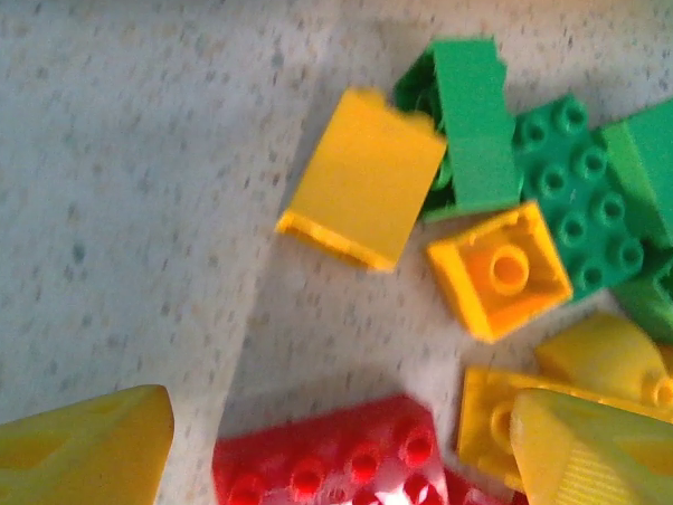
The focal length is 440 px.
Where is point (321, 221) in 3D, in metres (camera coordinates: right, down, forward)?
(-0.004, -0.008, 0.109)

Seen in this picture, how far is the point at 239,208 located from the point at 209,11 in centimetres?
6.3

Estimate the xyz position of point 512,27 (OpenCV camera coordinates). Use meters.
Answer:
(0.065, -0.083, 0.160)

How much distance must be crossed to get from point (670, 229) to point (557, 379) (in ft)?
0.19

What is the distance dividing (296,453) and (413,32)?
0.14 metres

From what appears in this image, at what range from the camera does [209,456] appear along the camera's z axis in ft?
0.43

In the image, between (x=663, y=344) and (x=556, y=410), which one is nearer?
(x=556, y=410)

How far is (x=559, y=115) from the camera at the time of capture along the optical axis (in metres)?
0.14

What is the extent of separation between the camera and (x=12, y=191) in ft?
0.40

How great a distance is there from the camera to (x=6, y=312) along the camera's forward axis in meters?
0.12

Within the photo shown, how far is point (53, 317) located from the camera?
123 mm

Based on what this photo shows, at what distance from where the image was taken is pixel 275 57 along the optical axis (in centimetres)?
14.0

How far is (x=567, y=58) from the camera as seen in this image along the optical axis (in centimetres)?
16.4

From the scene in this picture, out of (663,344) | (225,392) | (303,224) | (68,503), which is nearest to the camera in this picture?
(68,503)

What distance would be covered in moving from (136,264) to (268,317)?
42 mm

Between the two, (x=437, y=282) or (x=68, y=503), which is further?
(x=437, y=282)

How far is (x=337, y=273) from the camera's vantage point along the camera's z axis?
0.14 metres

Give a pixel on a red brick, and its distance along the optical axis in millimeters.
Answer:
[334, 465], 117 millimeters
